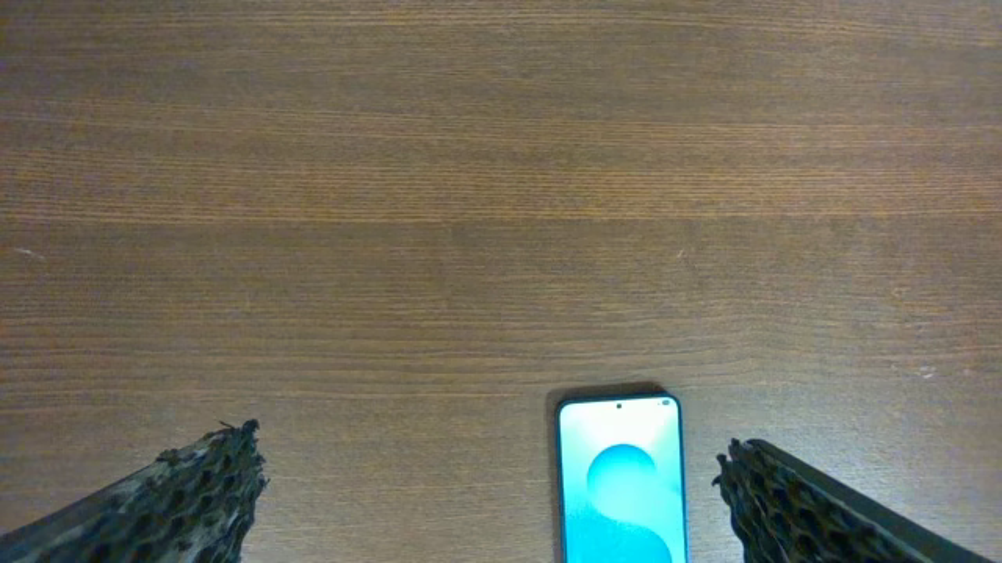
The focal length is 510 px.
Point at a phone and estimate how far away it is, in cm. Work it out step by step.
Location: (617, 430)
Opposite edges: (560, 483), (682, 477)
Apparent size = √((682 - 560)² + (483 - 477)²) = 122 px
Real size ≈ 7.3 cm
Depth = focal length × real size / apparent size = 510 × 7.3 / 122 = 30.5 cm
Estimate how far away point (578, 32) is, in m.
0.313
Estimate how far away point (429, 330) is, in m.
0.302
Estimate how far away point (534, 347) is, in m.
0.307
